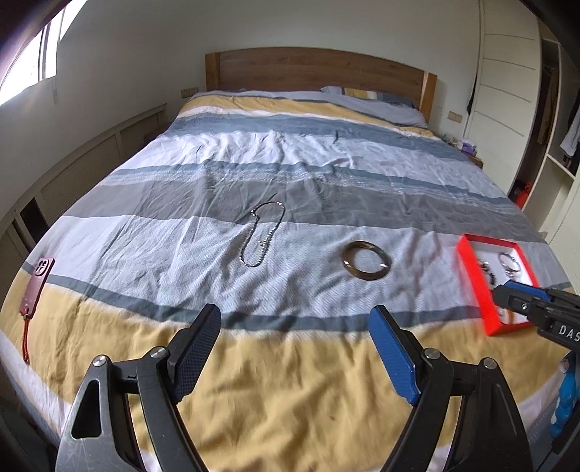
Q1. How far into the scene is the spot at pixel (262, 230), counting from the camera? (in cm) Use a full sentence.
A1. The distance from the camera to the spot at pixel (262, 230) is 38.1 cm.

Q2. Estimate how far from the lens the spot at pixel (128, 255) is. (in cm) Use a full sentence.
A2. Looking through the camera, the spot at pixel (128, 255) is about 31.1 cm away.

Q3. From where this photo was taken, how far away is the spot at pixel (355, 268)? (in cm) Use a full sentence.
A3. The spot at pixel (355, 268) sits 32.7 cm from the camera.

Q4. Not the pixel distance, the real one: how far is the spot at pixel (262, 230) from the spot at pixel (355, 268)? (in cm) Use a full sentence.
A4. The direct distance between the spot at pixel (262, 230) and the spot at pixel (355, 268) works out to 16.8 cm.

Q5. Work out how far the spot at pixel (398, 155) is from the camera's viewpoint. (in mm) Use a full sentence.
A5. From the lens, the spot at pixel (398, 155) is about 738 mm away.

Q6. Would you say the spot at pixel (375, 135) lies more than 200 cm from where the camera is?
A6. no

